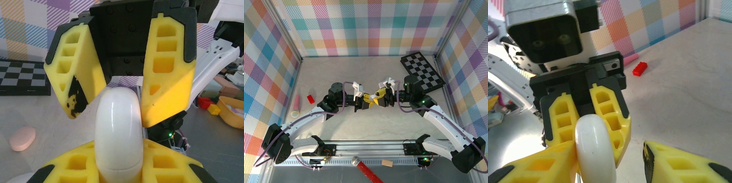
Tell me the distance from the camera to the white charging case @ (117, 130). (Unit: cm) ~5.5 cm
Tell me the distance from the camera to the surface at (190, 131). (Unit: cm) ~55.4 cm
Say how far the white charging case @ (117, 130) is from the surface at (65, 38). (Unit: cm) ~8.0 cm
